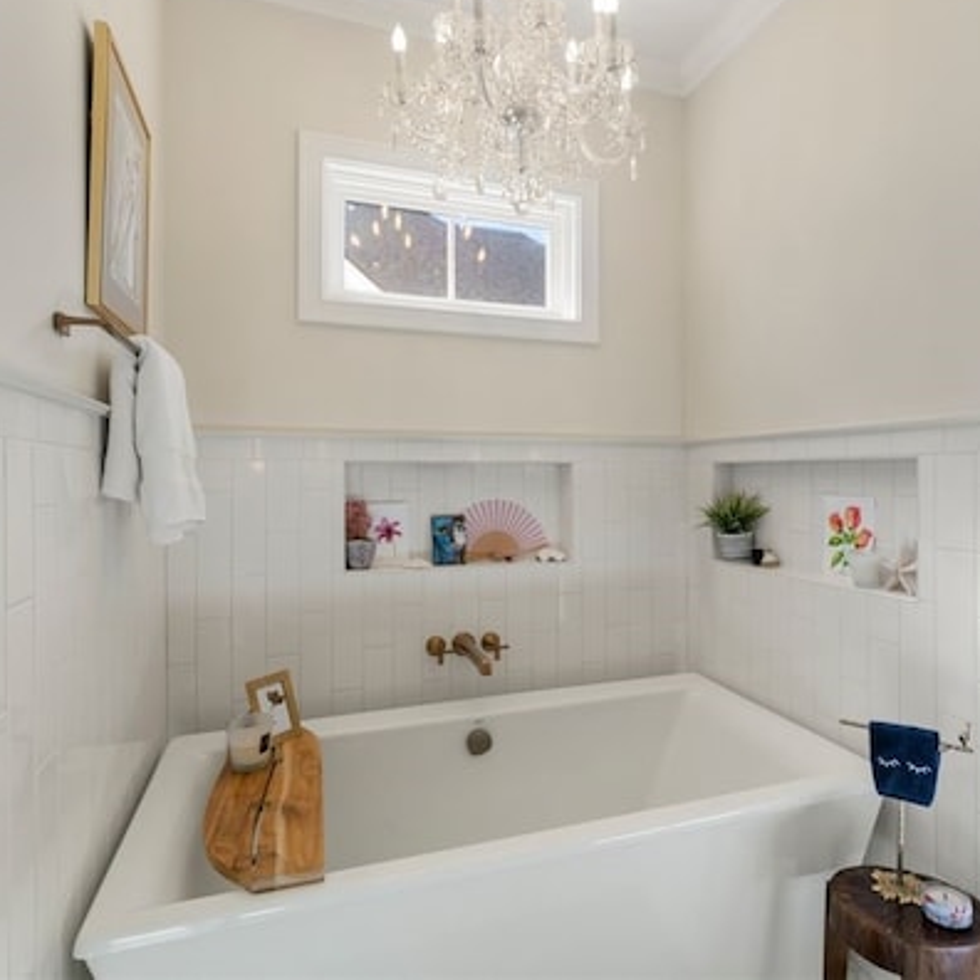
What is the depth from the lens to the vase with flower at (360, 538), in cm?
220.3
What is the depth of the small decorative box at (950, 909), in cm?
125.4
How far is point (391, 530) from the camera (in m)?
2.270
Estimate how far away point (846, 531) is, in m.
1.931
